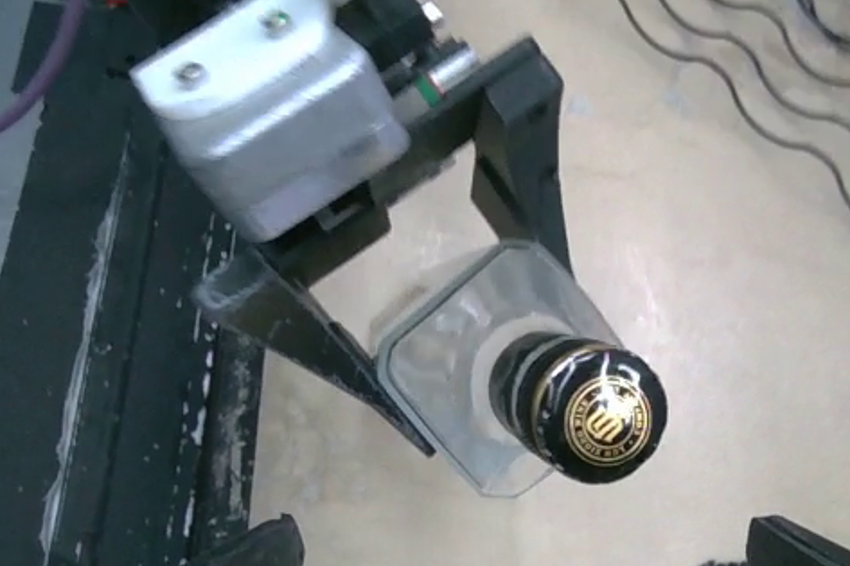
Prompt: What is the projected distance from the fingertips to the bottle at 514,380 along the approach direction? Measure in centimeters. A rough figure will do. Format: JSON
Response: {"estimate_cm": 4}

